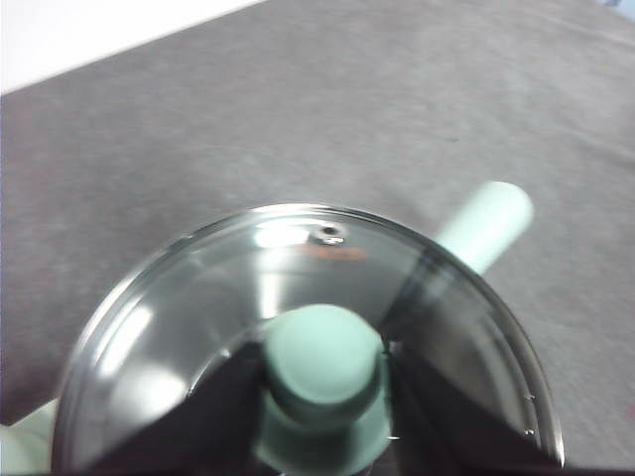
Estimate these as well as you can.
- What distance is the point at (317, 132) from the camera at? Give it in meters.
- 0.420 meters.
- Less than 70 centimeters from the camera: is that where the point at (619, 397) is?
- Yep.
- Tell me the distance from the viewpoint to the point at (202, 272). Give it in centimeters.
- 17.5 centimeters.
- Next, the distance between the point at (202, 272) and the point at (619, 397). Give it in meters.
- 0.294 meters.
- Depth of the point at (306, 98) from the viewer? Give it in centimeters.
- 44.4 centimeters.
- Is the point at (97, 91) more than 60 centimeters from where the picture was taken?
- Nope.
